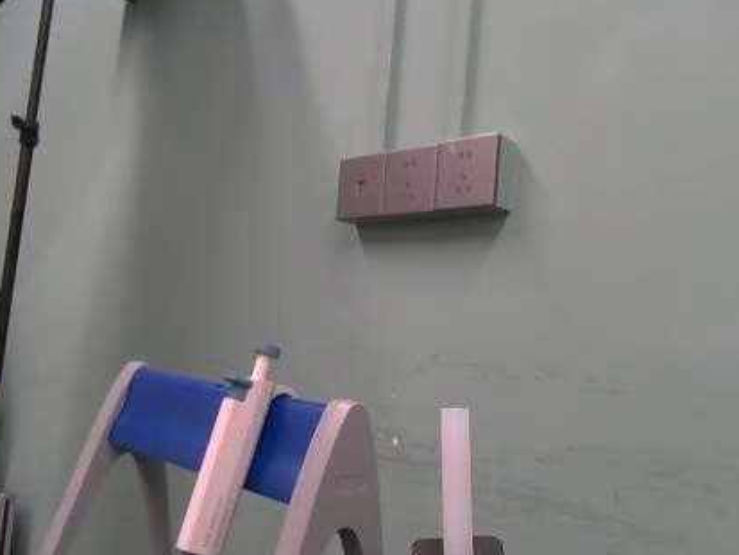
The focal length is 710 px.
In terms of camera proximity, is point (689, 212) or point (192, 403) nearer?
point (192, 403)

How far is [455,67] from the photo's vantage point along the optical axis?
0.925 metres

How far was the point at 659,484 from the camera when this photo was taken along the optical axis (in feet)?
2.185

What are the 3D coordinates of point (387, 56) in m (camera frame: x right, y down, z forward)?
(0.027, -0.314, 1.016)

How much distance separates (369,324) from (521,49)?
40.4cm

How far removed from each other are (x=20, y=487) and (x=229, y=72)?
3.626 feet

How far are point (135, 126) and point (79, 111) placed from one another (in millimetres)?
289

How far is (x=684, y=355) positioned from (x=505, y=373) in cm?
20.7

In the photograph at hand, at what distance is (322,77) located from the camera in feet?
3.641

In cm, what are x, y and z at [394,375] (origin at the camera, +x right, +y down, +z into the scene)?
(3.4, 12.8, 92.2)

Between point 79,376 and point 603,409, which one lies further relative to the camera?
point 79,376

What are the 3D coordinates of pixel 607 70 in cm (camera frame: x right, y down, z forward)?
(26.4, -22.9, 77.3)

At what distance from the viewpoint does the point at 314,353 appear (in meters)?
1.036

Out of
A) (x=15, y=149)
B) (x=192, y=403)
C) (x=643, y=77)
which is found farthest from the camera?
(x=15, y=149)

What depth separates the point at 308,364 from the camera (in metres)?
1.042

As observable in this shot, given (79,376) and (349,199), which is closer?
(349,199)

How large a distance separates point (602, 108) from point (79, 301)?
1.236 meters

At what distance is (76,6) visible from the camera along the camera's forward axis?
1822mm

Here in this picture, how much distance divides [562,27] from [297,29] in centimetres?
50.1

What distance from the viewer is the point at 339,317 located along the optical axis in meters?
1.010

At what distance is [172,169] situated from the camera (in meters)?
1.386

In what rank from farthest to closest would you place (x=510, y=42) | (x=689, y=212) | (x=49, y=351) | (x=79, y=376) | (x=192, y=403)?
(x=49, y=351) > (x=79, y=376) > (x=510, y=42) > (x=689, y=212) > (x=192, y=403)

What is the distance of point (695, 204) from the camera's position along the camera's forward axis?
68.5 cm
